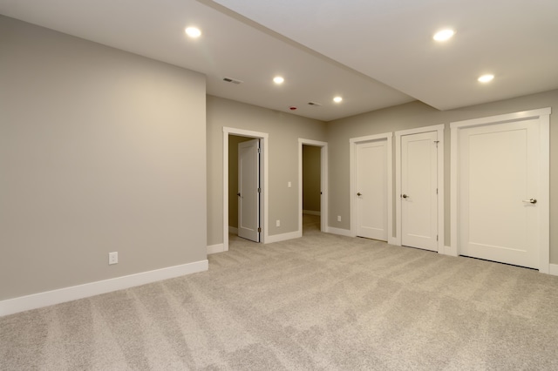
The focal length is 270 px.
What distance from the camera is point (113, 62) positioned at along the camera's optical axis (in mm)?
3006

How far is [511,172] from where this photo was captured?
3.94 m

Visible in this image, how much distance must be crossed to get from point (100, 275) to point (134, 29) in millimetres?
2565

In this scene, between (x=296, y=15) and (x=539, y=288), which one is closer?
(x=296, y=15)

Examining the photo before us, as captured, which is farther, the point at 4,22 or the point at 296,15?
the point at 4,22

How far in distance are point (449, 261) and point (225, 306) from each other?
11.3ft

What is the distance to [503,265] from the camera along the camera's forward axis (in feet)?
12.9

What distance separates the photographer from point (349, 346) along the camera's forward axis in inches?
78.3

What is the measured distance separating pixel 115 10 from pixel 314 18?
1721 mm

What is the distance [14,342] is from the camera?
6.66 ft

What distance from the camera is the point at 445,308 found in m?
2.58

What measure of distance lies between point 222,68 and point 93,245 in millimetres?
2546

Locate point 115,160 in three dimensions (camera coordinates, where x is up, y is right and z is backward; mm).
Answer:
(277, -1822, -3012)

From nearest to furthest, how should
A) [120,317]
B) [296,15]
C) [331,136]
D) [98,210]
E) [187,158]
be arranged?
[296,15], [120,317], [98,210], [187,158], [331,136]

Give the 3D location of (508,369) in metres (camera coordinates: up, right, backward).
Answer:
(-1.20, 1.49, -1.76)

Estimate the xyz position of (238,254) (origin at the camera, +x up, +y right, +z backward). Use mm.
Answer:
(-1142, -668, -4453)

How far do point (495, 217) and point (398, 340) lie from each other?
126 inches

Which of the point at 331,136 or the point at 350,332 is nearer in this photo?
the point at 350,332

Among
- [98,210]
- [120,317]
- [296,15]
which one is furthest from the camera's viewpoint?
[98,210]

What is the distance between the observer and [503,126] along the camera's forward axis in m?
4.00

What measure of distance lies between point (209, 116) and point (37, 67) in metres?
2.24

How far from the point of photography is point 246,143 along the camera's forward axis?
18.4 ft

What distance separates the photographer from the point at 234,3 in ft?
6.08
